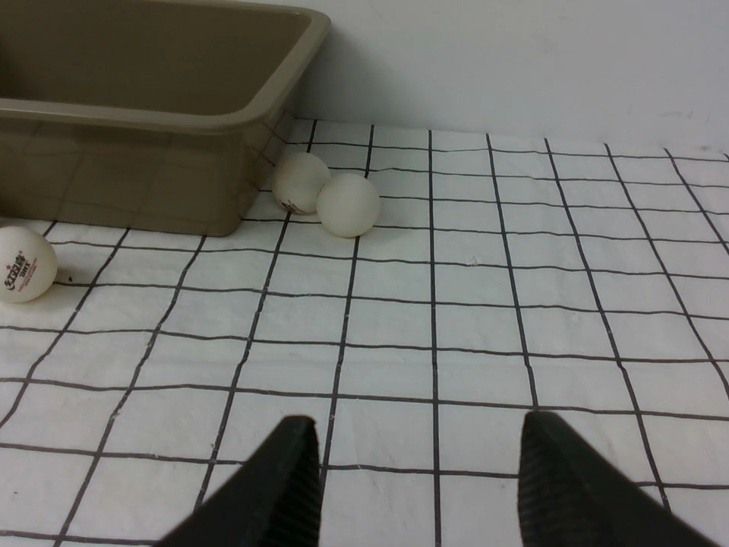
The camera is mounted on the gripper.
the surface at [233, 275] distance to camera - 41.6 cm
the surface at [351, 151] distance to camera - 55.4 cm
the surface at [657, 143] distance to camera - 57.2 cm
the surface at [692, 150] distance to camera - 56.5 cm
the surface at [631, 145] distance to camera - 57.1 cm
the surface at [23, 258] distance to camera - 37.4 cm
